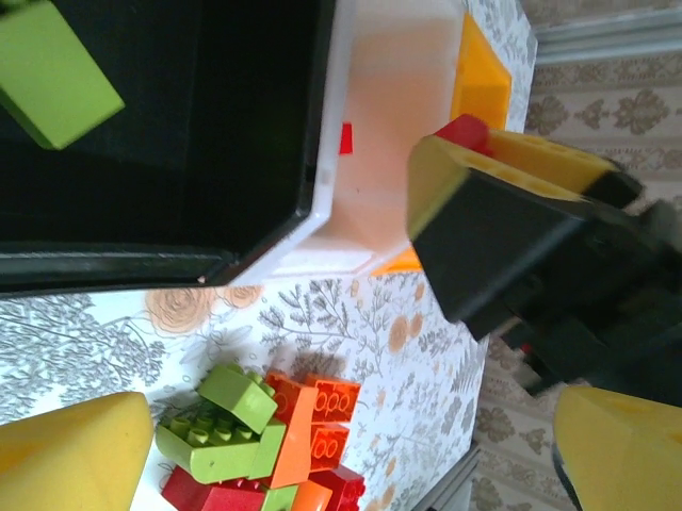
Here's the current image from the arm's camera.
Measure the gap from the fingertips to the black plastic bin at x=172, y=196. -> About 14.9 cm.
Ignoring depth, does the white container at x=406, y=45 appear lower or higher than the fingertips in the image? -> Higher.
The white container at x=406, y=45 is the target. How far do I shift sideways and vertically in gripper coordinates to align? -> Right by 3.7 cm, then up by 7.8 cm.
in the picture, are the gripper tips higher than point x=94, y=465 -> Yes.
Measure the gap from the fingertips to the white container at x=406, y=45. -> About 24.5 cm.
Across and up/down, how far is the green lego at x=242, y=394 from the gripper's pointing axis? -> Left by 5.7 cm, then down by 9.2 cm.
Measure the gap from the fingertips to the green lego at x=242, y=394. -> About 14.5 cm.
